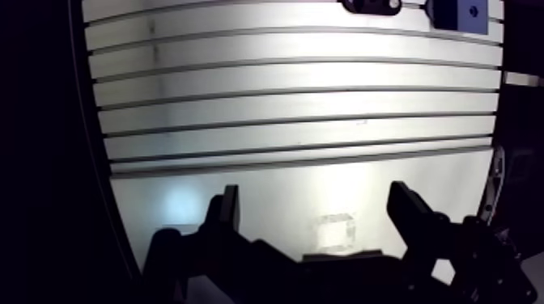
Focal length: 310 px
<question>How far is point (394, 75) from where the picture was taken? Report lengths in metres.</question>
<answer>0.490 m</answer>
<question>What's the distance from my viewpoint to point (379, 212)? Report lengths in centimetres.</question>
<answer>58.4 cm</answer>
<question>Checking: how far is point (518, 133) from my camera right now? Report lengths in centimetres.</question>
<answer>163.9 cm</answer>
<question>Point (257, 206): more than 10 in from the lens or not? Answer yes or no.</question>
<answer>yes</answer>
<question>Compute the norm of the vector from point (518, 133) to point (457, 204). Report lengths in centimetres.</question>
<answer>175.4 cm</answer>
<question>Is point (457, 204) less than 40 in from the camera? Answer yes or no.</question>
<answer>yes</answer>
